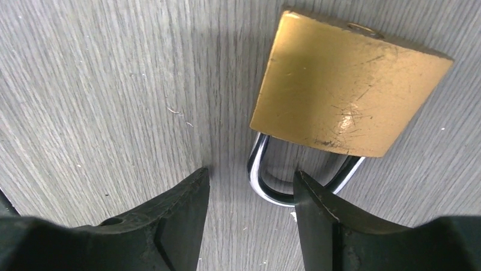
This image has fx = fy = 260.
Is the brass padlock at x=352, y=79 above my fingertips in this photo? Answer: yes
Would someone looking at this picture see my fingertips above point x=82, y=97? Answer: no
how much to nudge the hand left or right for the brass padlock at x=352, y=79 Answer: right: 3.8 cm
